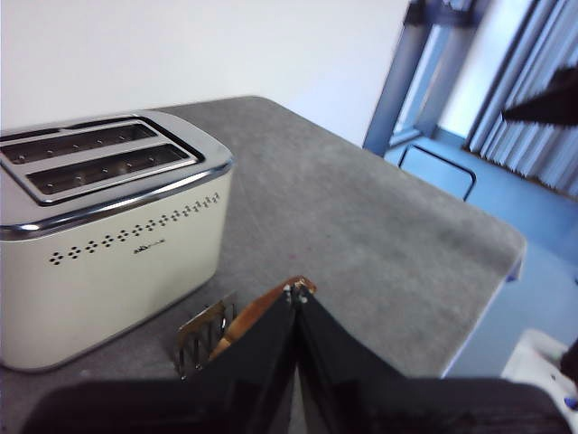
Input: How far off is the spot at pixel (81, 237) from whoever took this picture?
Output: About 316 mm.
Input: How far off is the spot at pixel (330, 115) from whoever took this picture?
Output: About 1531 mm.
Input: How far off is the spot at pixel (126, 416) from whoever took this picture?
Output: About 52 mm.
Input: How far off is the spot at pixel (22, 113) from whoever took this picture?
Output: About 729 mm.
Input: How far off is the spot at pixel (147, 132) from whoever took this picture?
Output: About 451 mm.
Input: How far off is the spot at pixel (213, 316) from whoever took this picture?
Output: About 427 mm.
